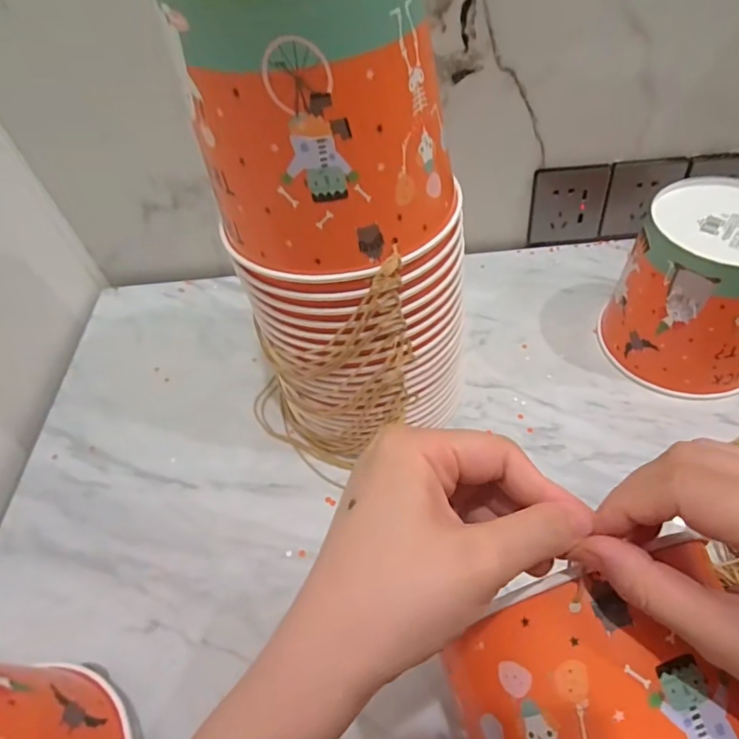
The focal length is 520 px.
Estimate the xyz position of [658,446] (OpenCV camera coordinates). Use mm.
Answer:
(251, 67, 417)

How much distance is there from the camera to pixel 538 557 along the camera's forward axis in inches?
6.88

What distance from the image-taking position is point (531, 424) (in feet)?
1.498

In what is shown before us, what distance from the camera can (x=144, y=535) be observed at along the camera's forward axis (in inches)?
17.33

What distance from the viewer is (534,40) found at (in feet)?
1.582

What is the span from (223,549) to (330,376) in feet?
0.540

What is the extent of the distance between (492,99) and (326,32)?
32.3 centimetres

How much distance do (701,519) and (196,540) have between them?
375 millimetres

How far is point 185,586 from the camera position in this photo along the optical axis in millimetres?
410

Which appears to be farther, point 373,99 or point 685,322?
point 685,322

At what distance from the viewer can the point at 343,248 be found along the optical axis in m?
0.313

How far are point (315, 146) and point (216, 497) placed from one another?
0.300 metres

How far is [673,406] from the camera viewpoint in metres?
0.445

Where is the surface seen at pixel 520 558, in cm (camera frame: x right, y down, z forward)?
(5.2, 6.5, 16.9)

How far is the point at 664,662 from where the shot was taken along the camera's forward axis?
19.1 cm

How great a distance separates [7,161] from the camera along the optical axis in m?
0.554

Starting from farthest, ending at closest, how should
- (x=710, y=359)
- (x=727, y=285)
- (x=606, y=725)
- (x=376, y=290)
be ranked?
(x=710, y=359)
(x=727, y=285)
(x=376, y=290)
(x=606, y=725)

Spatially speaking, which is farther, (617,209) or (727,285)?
(617,209)

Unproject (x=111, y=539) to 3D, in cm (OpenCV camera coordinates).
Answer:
(-20.2, 13.8, 44.4)

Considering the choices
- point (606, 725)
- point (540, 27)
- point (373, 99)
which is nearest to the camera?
point (606, 725)

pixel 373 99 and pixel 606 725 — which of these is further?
pixel 373 99

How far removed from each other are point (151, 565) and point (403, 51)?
387 millimetres

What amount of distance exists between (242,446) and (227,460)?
1.8 centimetres
